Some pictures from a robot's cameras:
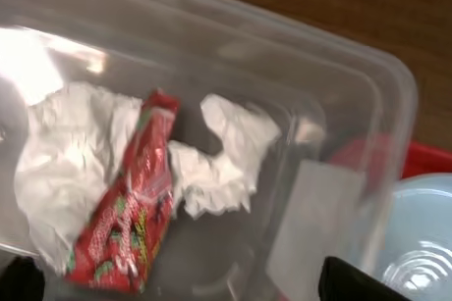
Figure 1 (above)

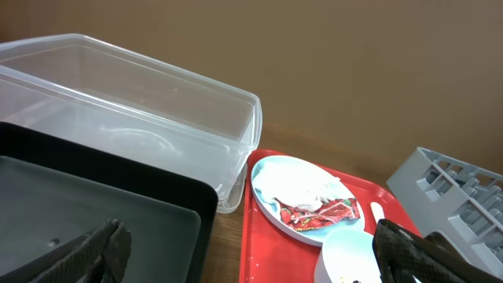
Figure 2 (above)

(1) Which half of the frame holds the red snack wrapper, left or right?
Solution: right
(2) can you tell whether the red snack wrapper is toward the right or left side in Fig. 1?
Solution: left
